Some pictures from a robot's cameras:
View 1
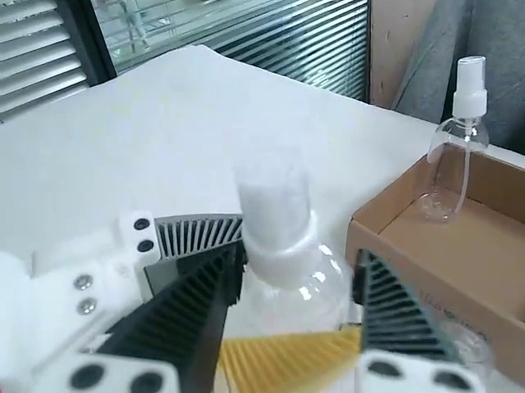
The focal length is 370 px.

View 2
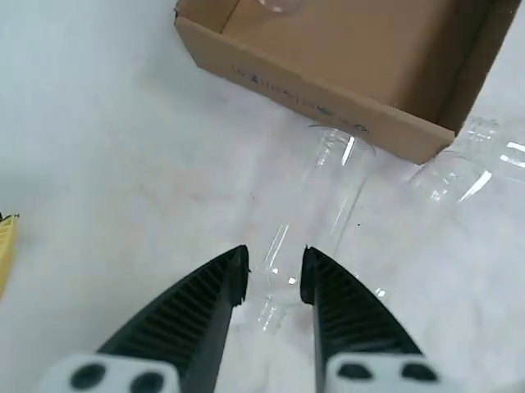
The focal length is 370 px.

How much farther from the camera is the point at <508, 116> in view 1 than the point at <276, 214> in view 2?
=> 9.8 in
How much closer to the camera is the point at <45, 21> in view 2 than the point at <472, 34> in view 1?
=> 8.2 in
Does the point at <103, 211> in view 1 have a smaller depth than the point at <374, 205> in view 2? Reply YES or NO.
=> NO
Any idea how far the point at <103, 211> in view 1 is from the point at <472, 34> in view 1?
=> approximately 19.4 in
